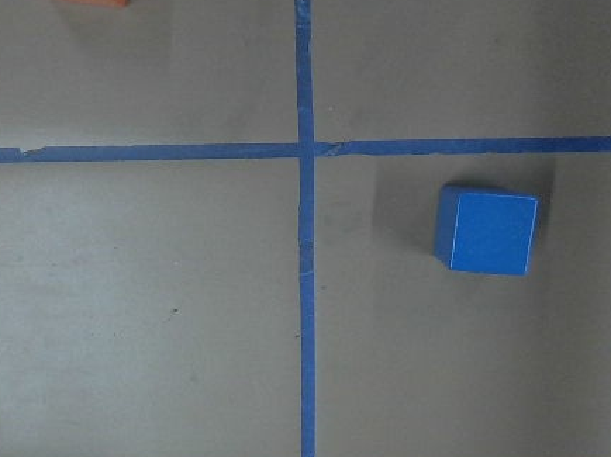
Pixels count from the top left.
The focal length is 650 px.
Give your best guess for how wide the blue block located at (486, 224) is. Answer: approximately 2.4in
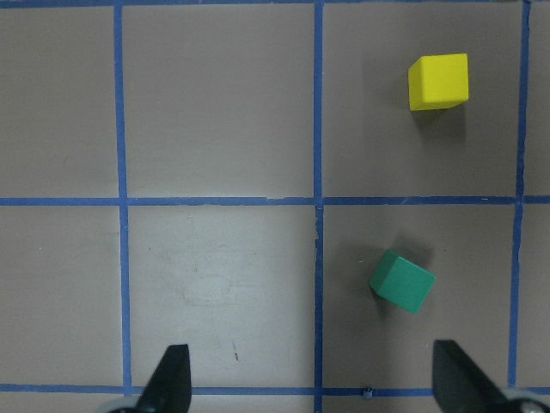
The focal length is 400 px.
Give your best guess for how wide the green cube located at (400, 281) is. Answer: approximately 2.4in
